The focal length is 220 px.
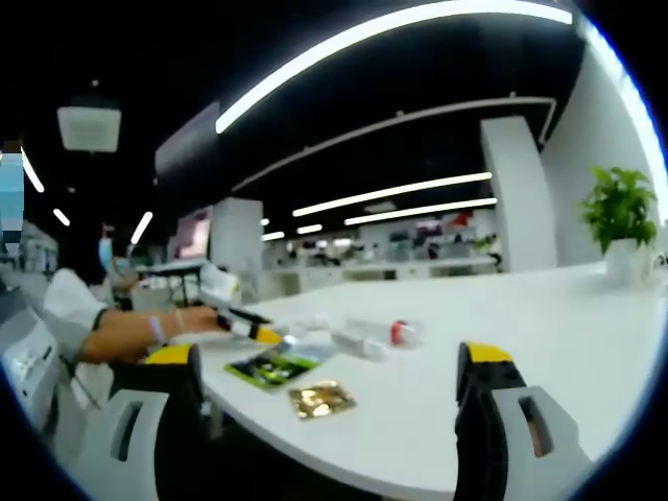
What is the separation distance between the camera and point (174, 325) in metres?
0.37

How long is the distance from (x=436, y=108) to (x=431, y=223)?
2559 millimetres

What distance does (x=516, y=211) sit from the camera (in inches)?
79.77

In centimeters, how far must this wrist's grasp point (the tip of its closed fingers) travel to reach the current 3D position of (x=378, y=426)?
12.7

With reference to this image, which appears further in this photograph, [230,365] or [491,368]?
[230,365]

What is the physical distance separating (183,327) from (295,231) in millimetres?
4953

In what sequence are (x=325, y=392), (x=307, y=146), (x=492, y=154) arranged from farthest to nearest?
(x=307, y=146) → (x=492, y=154) → (x=325, y=392)

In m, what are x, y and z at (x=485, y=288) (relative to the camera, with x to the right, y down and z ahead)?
(0.583, 0.142, 0.683)

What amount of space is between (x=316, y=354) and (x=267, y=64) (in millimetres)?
2521

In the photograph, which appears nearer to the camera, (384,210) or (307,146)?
(307,146)

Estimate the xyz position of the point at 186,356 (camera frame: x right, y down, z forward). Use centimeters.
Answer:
(-6.7, 4.9, 7.9)

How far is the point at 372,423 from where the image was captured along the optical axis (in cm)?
17.0

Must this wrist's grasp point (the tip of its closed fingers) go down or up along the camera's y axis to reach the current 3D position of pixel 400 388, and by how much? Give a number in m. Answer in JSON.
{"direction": "down", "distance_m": 0.115}

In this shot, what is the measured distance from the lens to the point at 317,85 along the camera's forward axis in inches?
81.10

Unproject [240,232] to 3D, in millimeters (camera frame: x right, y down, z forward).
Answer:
(-1915, -398, 4436)

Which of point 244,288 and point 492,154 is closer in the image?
point 492,154

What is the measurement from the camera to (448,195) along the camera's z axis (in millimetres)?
4035

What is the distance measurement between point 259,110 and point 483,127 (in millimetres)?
3092

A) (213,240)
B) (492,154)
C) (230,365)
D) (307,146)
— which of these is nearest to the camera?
(230,365)

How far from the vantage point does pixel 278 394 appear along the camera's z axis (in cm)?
23.1

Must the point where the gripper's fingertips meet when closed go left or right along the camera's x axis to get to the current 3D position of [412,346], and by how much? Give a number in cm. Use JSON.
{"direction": "right", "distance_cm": 13.1}

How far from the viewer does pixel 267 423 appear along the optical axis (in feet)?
0.56

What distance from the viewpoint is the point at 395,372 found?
27.3 centimetres

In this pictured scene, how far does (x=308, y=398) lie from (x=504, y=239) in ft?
10.02

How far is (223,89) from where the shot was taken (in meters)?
1.80

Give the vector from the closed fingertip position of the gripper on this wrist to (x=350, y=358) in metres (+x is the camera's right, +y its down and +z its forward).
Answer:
(0.020, 0.120, 0.204)

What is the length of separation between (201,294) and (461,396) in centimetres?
44.6
